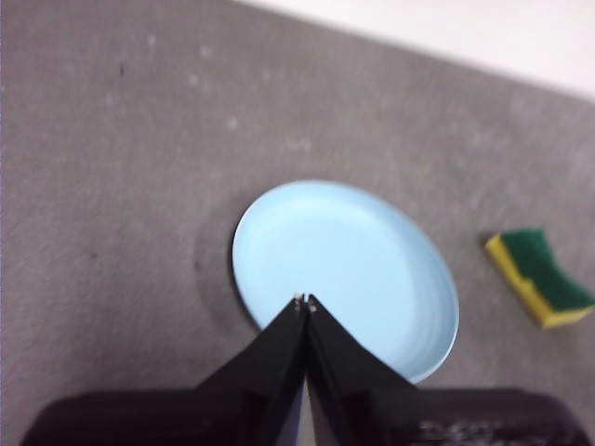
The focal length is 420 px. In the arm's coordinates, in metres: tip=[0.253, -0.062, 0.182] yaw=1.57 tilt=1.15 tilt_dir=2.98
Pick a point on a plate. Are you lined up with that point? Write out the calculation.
Plate: pixel (327, 241)
Going straight down, the gripper lands: below the image
Offset right in the image: about 0.081 m
Offset up in the image: about 0.190 m
Image right, in the arm's axes = (cos(yaw), sin(yaw)) = (cos(1.57), sin(1.57)) = (0.001, 1.000)
Image up, in the arm's axes = (-sin(yaw), cos(yaw)) = (-1.000, 0.001)
Move = offset right * image right + offset up * image up = 0.081 * (0.001, 1.000) + 0.190 * (-1.000, 0.001) = (-0.190, 0.081) m
Goal = tip + move = (0.253, -0.062) + (-0.190, 0.081) = (0.063, 0.019) m
Length of the move = sqrt((-0.190)^2 + 0.081^2) = 0.207 m
Lined up (within 0.02 m)? 0.207 >= 0.02, so no
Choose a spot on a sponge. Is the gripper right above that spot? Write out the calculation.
Sponge: pixel (556, 301)
Going straight down, the gripper lands: below the image
Offset right in the image: about 0.318 m
Offset up in the image: about 0.163 m
Image right, in the arm's axes = (cos(yaw), sin(yaw)) = (cos(1.57), sin(1.57)) = (0.001, 1.000)
Image up, in the arm's axes = (-sin(yaw), cos(yaw)) = (-1.000, 0.001)
Move = offset right * image right + offset up * image up = 0.318 * (0.001, 1.000) + 0.163 * (-1.000, 0.001) = (-0.163, 0.318) m
Goal = tip + move = (0.253, -0.062) + (-0.163, 0.318) = (0.090, 0.256) m
Length of the move = sqrt((-0.163)^2 + 0.318^2) = 0.357 m
Lined up (within 0.02 m)? 0.357 >= 0.02, so no
